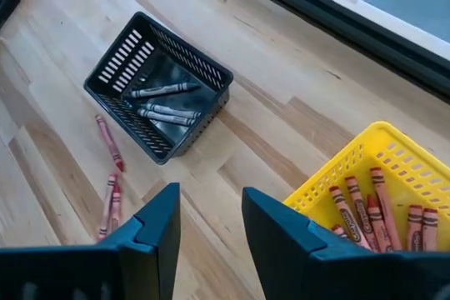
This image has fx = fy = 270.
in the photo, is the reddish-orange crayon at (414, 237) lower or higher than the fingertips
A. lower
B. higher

A

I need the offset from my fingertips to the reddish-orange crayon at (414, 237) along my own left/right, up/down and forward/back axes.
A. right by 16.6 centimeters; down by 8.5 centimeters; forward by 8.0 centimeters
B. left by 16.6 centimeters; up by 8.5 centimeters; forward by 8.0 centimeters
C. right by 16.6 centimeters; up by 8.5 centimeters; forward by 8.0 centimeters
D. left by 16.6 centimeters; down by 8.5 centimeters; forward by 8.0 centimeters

A

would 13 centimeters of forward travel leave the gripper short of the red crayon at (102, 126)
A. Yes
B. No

A

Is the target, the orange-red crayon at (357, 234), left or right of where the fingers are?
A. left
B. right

B

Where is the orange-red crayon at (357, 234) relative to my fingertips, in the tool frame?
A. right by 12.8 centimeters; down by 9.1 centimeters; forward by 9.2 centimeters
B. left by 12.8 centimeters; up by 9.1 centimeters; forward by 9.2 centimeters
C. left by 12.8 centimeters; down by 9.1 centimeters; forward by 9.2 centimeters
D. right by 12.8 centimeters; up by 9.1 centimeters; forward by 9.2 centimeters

A

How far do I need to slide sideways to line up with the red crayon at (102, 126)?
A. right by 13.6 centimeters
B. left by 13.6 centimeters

B

